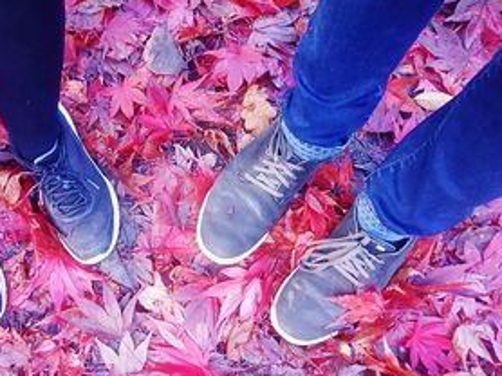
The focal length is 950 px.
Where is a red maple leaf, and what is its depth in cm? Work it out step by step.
Location: (430, 346)
Endpoints: (416, 320), (443, 371)
Apparent size = sqrt((443 - 416)^2 + (371 - 320)^2) = 58 px
Real size ≈ 7.9 cm
Distance from the camera = focal length * real size / apparent size = 950 * 7.9 / 58 = 129.4 cm
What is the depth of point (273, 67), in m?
1.448
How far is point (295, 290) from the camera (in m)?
1.300
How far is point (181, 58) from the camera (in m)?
1.456
